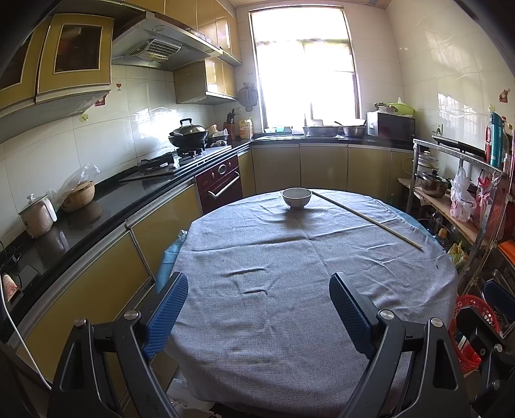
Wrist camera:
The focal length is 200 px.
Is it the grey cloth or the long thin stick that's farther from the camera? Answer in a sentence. Ranking the grey cloth and the long thin stick by depth, the farther comes out as the long thin stick.
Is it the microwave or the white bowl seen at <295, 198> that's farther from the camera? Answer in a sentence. Ranking the microwave and the white bowl seen at <295, 198> by depth, the farther comes out as the microwave.
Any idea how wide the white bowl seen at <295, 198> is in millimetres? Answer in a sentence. The white bowl seen at <295, 198> has a width of 101 millimetres.
